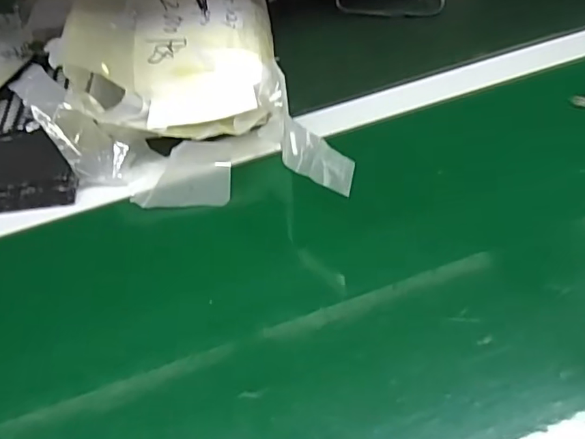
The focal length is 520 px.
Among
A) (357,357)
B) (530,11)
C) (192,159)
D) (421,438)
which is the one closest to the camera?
(421,438)

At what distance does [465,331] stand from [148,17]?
0.432 m

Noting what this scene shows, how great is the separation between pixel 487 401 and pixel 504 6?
50.2 cm

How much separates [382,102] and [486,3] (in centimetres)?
23.6

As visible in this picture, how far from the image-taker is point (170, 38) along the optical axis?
19.90 inches

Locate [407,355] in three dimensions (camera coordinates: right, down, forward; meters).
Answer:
(0.076, 0.090, 0.372)

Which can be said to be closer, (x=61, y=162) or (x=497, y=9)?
(x=61, y=162)

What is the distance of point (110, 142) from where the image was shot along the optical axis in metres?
0.474

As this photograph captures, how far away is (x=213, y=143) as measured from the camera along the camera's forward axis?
0.458m

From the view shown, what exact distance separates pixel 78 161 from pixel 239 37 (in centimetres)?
20.3

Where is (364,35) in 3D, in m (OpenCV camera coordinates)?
(0.085, -0.222, 0.621)

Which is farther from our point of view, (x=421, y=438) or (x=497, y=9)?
(x=497, y=9)

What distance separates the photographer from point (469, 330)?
388 mm

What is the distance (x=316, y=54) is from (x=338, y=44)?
33 mm

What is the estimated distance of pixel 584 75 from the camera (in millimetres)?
567

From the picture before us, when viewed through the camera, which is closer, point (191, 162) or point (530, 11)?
point (191, 162)

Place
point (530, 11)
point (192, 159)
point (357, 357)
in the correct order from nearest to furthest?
point (357, 357) < point (192, 159) < point (530, 11)

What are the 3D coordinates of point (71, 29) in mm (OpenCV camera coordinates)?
(-216, -186, 481)

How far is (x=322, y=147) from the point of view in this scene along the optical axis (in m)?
0.387

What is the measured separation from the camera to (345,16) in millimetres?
625

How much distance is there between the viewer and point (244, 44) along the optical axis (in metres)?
0.515

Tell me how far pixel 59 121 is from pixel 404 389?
36.5 cm

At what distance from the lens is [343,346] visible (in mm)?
391
